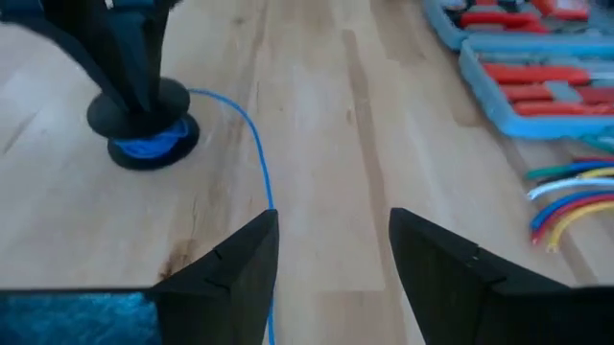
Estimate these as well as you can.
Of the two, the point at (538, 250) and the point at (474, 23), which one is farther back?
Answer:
The point at (474, 23).
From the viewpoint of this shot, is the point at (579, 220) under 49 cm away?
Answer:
Yes.
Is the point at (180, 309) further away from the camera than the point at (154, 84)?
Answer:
No.
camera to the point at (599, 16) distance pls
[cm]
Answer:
Approx. 36.8 cm.
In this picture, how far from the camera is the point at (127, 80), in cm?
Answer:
Approx. 18.9 cm.
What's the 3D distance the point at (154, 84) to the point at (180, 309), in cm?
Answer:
Approx. 19.5 cm.
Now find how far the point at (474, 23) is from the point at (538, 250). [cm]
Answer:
Approx. 27.2 cm.
